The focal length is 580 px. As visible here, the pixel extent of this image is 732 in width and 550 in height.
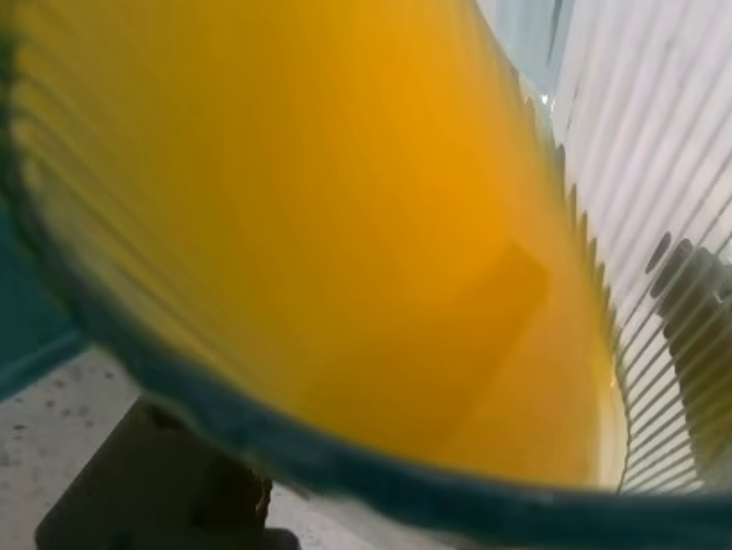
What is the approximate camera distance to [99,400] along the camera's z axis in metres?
0.201

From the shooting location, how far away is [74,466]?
0.195 meters

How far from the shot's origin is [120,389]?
0.207 m

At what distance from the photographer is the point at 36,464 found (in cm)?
18.6

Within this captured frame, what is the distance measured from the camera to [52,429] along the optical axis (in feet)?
0.624

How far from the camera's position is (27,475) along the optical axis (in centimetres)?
18.5

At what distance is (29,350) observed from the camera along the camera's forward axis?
11.0 centimetres

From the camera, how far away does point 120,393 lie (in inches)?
8.15

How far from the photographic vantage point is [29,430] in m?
0.185
